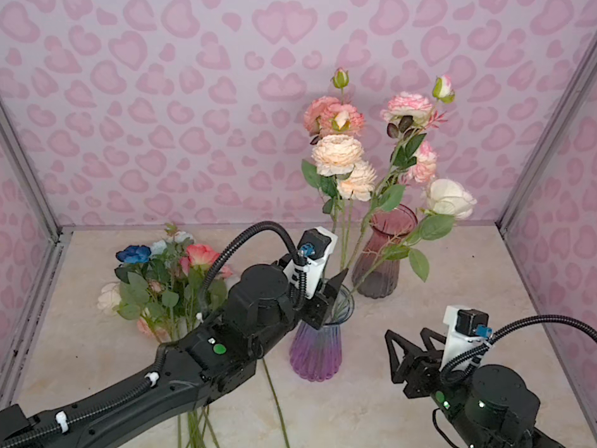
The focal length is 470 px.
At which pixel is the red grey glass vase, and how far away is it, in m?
(375, 275), 1.040 m
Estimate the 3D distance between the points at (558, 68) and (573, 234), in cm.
34.6
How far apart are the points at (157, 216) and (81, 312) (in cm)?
32.5
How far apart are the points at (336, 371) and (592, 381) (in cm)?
52.8
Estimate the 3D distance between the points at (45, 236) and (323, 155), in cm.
86.5
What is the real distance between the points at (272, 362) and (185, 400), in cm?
47.5
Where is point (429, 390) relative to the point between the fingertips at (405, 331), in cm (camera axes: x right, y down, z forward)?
0.7, 7.0, -8.2
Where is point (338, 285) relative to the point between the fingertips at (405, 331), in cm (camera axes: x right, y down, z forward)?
-12.1, -7.6, -8.9
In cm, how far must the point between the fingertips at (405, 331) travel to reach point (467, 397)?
17.8
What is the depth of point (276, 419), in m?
0.91
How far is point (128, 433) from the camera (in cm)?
48.9
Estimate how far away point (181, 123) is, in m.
1.04
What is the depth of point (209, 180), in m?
1.16
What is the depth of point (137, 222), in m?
1.26
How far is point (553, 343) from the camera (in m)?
1.05
